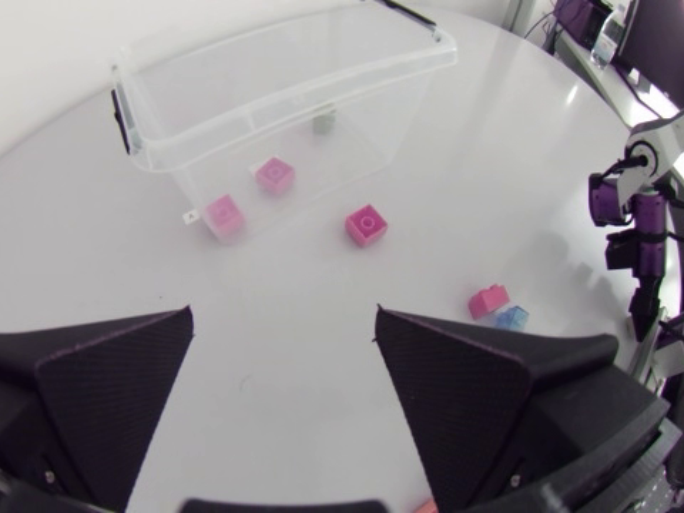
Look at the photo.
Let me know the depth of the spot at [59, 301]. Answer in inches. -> 10.4 inches
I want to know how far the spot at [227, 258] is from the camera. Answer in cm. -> 31.4 centimeters
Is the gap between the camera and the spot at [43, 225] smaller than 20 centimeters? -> no
